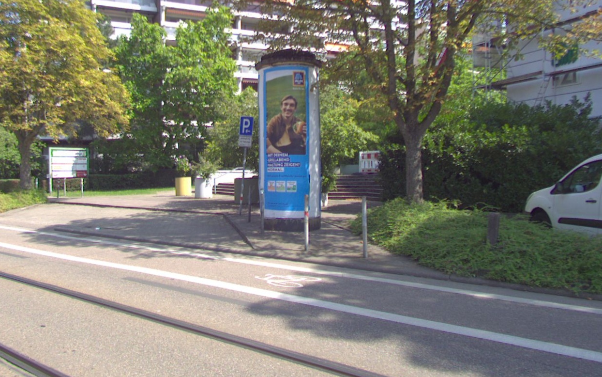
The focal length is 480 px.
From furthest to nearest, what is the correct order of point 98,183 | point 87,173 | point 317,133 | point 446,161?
point 87,173 > point 98,183 > point 446,161 > point 317,133

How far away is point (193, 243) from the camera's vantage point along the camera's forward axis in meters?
10.1

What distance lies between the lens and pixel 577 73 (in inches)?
852

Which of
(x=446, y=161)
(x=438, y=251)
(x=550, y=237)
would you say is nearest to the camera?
(x=550, y=237)

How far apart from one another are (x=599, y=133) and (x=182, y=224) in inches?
488

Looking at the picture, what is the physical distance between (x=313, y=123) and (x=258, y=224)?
3155mm

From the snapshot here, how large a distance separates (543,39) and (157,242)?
8935 mm

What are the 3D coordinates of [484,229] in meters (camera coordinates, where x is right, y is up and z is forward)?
(2.78, -0.60, 7.93)

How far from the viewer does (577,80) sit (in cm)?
2162

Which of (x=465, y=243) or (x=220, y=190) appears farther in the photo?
(x=220, y=190)

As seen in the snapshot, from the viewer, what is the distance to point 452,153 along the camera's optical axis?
1444cm

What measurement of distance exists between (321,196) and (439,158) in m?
4.55

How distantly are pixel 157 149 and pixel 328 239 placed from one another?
92.0ft

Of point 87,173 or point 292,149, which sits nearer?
point 292,149

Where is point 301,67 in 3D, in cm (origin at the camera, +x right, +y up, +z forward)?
(-1, 277, 1137)

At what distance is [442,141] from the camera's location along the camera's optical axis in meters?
14.4

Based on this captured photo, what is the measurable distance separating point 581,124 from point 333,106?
733 cm

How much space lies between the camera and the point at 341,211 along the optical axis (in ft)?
53.9

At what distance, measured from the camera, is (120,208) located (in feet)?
62.6

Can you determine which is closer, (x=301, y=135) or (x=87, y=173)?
(x=301, y=135)

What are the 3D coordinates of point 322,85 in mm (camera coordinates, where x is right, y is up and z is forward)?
(482, 2348, 11388)

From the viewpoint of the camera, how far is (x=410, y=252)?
8635 mm

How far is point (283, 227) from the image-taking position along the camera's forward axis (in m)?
11.4
